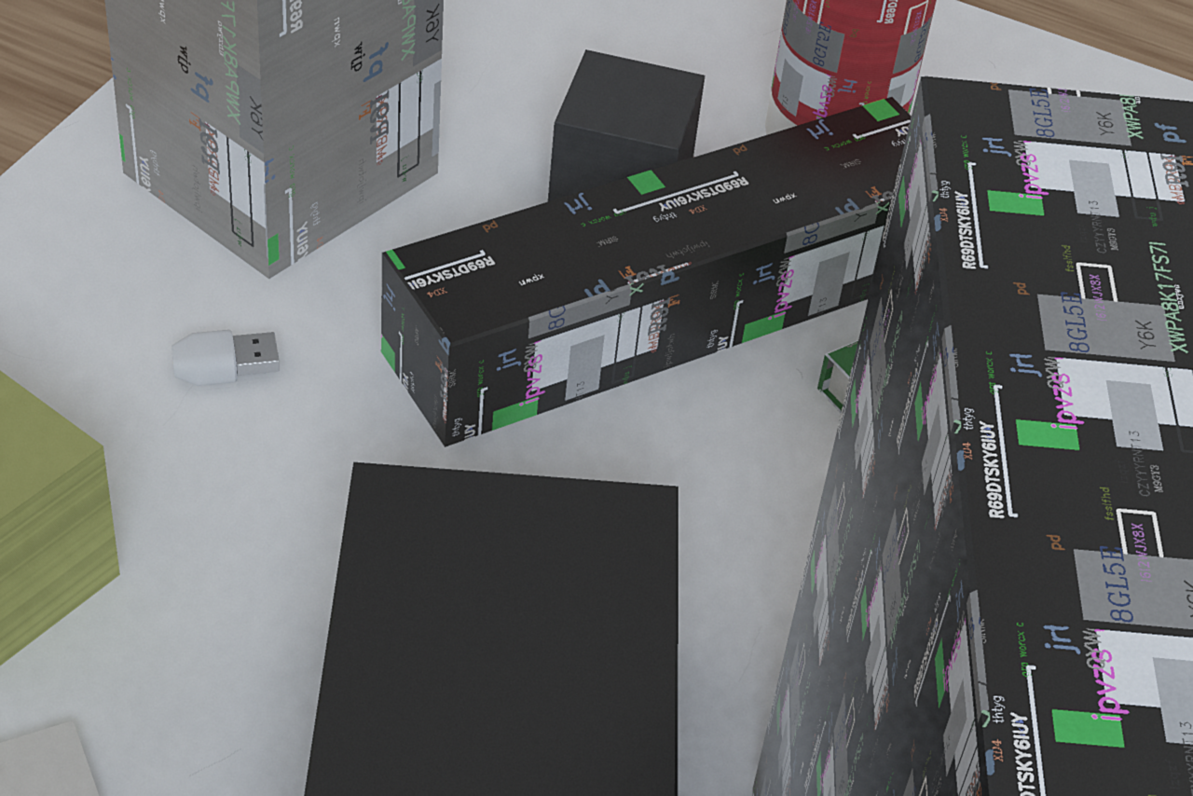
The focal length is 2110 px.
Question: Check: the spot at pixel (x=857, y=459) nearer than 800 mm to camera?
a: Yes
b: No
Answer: a

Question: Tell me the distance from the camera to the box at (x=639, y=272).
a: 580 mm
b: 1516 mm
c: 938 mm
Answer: a

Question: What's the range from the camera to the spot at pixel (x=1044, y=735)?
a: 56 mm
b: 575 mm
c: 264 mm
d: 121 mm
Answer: c

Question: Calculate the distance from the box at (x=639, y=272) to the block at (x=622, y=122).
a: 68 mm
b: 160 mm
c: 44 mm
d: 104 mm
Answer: a

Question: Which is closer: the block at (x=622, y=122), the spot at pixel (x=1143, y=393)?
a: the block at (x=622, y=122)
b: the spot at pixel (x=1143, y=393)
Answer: b

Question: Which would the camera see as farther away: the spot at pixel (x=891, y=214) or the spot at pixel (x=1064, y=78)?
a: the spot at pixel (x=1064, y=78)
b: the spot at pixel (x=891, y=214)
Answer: a

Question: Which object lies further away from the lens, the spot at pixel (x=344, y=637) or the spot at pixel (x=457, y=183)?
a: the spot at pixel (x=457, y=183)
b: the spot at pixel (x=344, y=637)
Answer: a

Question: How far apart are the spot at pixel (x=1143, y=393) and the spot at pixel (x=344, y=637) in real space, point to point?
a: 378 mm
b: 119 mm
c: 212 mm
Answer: c

